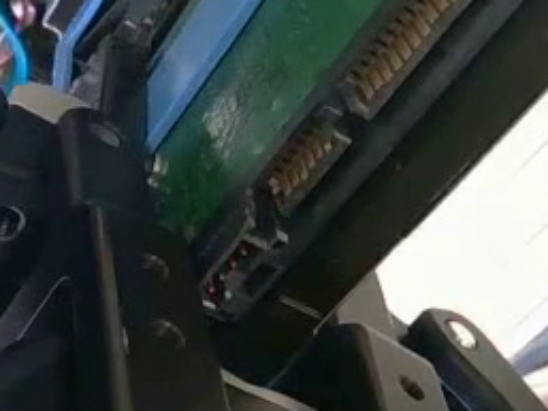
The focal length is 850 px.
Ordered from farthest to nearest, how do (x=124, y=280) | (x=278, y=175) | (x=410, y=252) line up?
1. (x=410, y=252)
2. (x=278, y=175)
3. (x=124, y=280)

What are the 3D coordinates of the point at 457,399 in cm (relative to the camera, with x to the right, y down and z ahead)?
(2.4, 2.5, 11.8)

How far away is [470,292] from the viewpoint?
509mm

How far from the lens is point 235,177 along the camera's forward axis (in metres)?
0.11

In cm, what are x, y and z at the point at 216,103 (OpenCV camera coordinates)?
(-0.9, -1.5, 12.4)

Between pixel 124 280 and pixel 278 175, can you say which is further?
pixel 278 175

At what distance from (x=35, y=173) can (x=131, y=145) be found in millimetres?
15

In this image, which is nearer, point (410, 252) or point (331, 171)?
point (331, 171)

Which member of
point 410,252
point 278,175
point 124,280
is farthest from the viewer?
point 410,252

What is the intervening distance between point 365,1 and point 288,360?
0.05 metres

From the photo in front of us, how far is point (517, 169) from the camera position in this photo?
459 mm

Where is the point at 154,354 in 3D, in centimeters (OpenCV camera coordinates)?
(-1.1, 1.4, 8.0)

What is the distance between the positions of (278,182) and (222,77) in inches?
1.01

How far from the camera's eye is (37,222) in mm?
106

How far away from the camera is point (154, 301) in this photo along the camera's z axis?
0.286 ft

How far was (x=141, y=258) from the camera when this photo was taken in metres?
0.09

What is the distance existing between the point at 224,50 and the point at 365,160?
0.04 meters

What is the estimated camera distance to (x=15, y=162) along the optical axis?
0.11 metres

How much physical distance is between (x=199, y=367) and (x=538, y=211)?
423mm

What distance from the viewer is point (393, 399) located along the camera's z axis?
98mm

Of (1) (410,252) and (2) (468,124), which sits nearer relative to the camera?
(2) (468,124)

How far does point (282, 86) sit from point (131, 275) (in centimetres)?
3.6

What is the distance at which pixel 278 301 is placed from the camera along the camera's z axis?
0.11m
